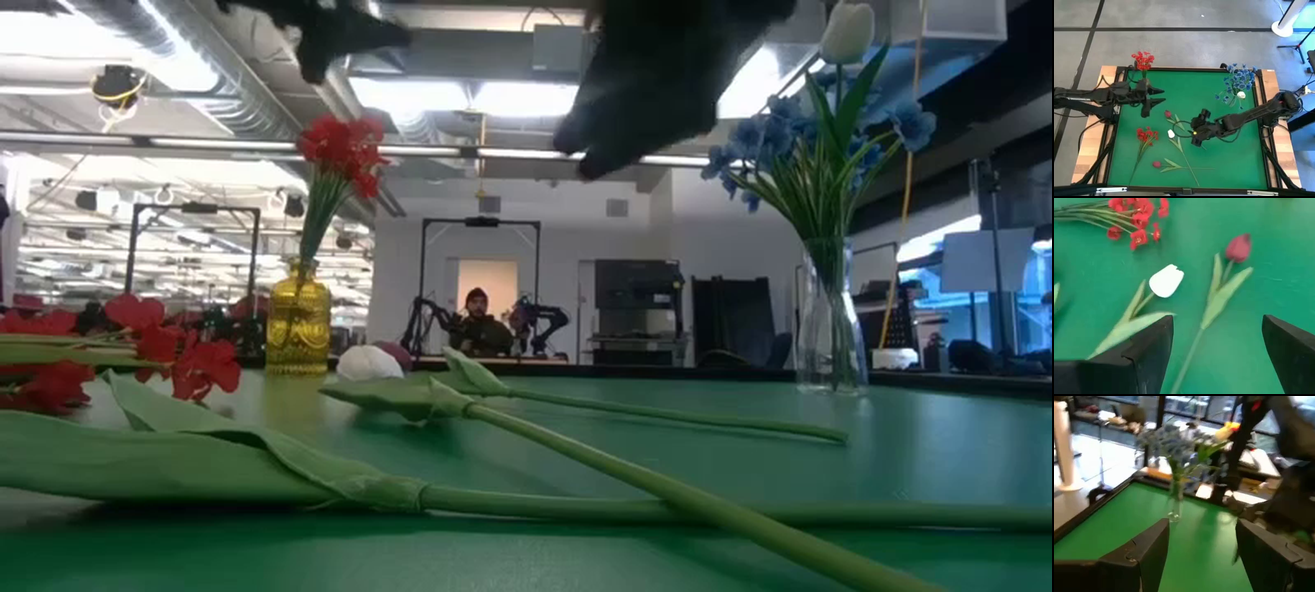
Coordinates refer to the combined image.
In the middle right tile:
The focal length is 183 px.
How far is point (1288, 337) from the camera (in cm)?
8.2
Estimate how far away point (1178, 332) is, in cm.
24.6
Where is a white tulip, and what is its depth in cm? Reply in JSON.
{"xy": [1166, 280], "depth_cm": 24.9}
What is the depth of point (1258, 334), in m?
0.253
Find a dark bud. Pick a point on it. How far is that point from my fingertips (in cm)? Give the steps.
Where the fingertips would meet: pixel (1218, 324), depth: about 10.9 cm
Dark bud: pixel (1238, 248), depth: about 27.1 cm
Ahead = object depth - fingertip depth = 27.1 - 10.9 = 16.2 cm
Right of the fingertips: about 4.6 cm
Down from the fingertips: about -8.6 cm
Straight-line distance = sqrt(ahead^2 + right^2 + down^2) = sqrt(16.2^2 + 4.6^2 + (-8.6)^2) = 18.9 cm
